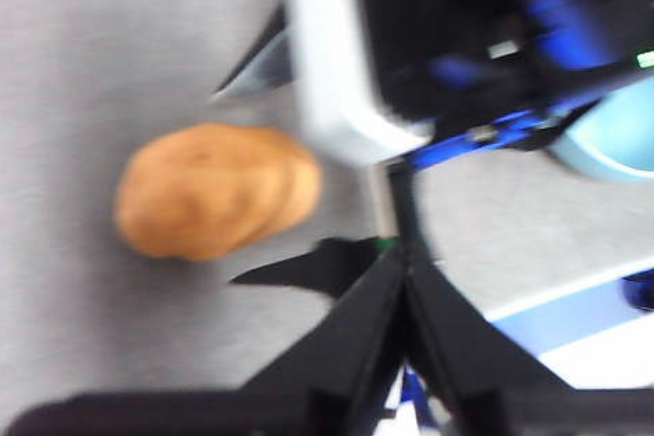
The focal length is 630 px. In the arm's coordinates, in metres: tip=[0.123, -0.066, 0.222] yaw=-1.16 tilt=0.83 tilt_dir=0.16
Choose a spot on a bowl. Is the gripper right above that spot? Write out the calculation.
Bowl: at (649, 126)
Spot straight below the gripper: (296, 379)
Gap right in the image: about 0.224 m
Gap up in the image: about 0.160 m
Image right, in the arm's axes = (cos(yaw), sin(yaw)) = (cos(-1.16), sin(-1.16)) = (0.399, -0.917)
Image up, in the arm's axes = (-sin(yaw), cos(yaw)) = (0.917, 0.399)
Move = gap right * image right + gap up * image up = 0.224 * (0.399, -0.917) + 0.160 * (0.917, 0.399) = (0.236, -0.142) m
Goal = tip + move = (0.123, -0.066) + (0.236, -0.142) = (0.359, -0.208) m
Length of the move = sqrt(0.236^2 + (-0.142)^2) = 0.275 m
Lined up (within 0.02 m)? 0.275 >= 0.02, so no
